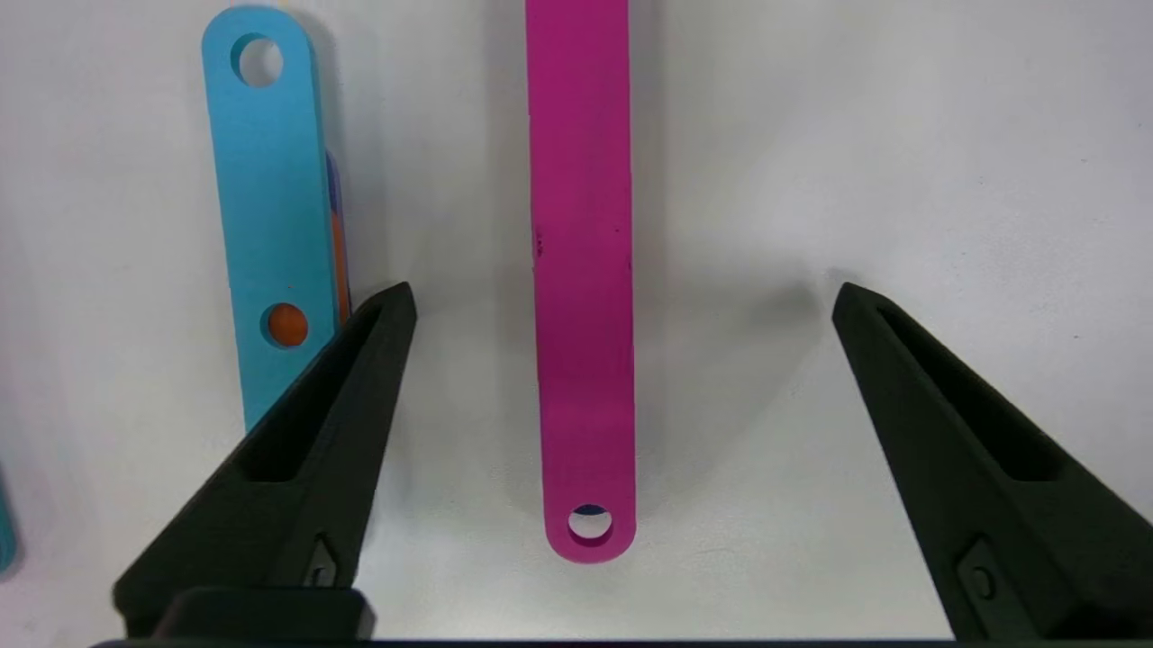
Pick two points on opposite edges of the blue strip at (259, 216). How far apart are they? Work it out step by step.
Actual size ≈ 2.1 cm
Endpoints: (221, 221), (331, 208)
Apparent size = √((331 - 221)² + (221 - 208)²) = 111 px
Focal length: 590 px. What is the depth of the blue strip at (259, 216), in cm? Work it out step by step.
Depth = focal length · actual size / apparent size = 590 · 2.1 / 111 = 11.2 cm
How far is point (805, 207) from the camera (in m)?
0.128
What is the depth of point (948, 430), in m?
0.085
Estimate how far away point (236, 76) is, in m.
0.109
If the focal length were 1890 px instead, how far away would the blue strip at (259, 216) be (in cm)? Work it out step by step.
Depth = focal length · actual size / apparent size = 1890 · 2.1 / 111 = 35.8 cm
